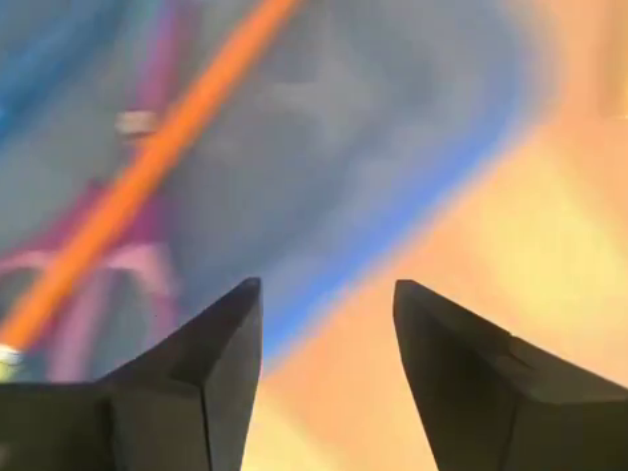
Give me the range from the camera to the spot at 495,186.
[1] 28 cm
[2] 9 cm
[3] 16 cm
3
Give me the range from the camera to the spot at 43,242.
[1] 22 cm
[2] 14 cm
2
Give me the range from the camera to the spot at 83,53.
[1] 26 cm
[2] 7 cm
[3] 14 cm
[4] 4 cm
3
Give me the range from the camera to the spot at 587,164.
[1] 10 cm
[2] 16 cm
2
